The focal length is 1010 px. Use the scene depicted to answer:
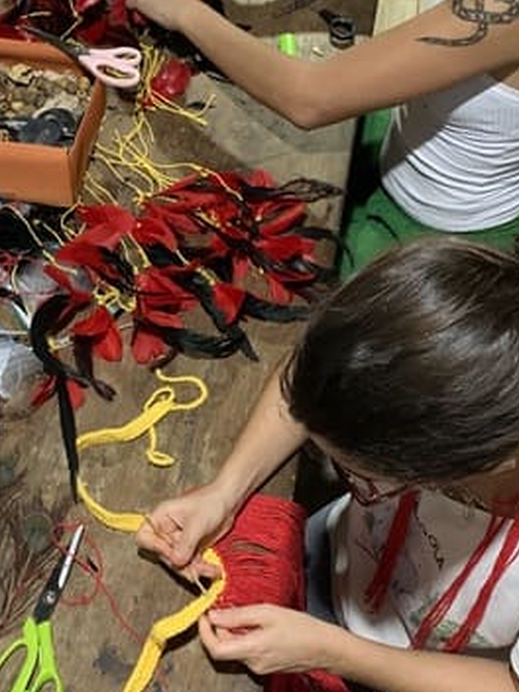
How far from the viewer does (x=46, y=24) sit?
1659mm

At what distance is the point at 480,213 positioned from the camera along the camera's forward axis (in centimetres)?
177

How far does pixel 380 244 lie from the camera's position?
182 centimetres

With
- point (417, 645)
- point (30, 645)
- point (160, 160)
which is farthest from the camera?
point (160, 160)

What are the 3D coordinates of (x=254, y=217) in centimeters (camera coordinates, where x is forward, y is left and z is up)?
(145, 1, 18)

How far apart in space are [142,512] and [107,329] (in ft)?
0.87

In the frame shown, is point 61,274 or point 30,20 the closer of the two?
point 61,274

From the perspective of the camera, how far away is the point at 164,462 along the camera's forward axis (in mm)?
1215

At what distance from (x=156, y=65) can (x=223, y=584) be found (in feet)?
2.96

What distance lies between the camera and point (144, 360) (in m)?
1.30

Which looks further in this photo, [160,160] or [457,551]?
[160,160]

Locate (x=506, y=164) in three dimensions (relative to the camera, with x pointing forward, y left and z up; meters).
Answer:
(1.67, -0.40, 0.29)

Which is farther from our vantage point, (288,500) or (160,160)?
(160,160)

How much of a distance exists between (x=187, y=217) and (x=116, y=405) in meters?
0.32

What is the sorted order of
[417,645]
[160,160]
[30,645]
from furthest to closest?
[160,160]
[417,645]
[30,645]

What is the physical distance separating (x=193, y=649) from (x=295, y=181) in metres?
0.74

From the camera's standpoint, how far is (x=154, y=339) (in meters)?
1.32

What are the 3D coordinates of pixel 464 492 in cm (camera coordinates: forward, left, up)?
(107, -22, -15)

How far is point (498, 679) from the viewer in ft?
3.74

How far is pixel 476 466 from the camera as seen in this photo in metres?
0.92

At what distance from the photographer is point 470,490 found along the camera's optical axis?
1056 mm

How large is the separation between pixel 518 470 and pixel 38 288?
70cm

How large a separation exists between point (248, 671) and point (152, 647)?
11cm
